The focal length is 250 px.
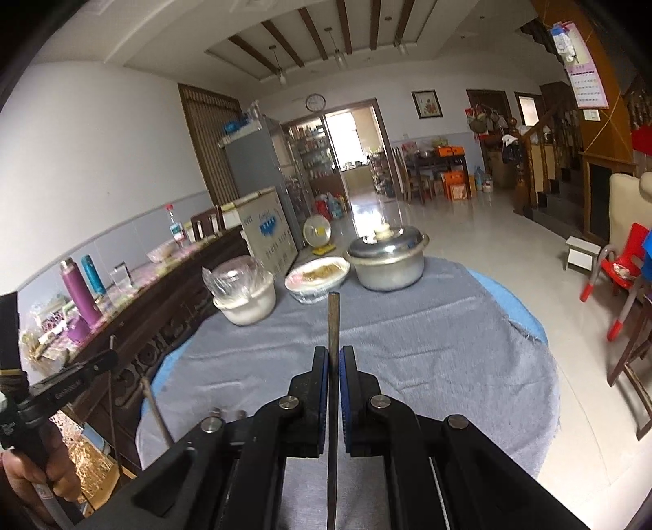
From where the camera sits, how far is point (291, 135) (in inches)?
162.26

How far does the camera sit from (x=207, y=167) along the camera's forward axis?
7.726 ft

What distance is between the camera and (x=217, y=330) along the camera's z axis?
0.666m

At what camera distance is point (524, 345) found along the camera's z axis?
31.1 centimetres

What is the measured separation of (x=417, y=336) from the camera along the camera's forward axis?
17.20 inches

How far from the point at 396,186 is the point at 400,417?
4.904m

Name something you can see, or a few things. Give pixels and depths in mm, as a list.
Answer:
- slim dark metal rod-like utensil (334, 322): 117 mm

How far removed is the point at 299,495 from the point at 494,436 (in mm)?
256

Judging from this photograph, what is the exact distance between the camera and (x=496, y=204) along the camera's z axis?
2.908 m

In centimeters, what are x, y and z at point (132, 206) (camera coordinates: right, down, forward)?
(-149.3, -61.5, 137.7)

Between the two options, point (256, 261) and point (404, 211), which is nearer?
point (256, 261)

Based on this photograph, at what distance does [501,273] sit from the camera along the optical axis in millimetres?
1514

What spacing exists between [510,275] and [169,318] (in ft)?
6.454

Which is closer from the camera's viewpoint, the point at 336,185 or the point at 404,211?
the point at 404,211

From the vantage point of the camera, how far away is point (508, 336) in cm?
34.7

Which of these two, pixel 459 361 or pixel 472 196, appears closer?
pixel 459 361

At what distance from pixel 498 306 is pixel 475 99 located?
17.050 ft

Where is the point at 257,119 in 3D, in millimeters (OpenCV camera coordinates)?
(-884, -2043, 2456)
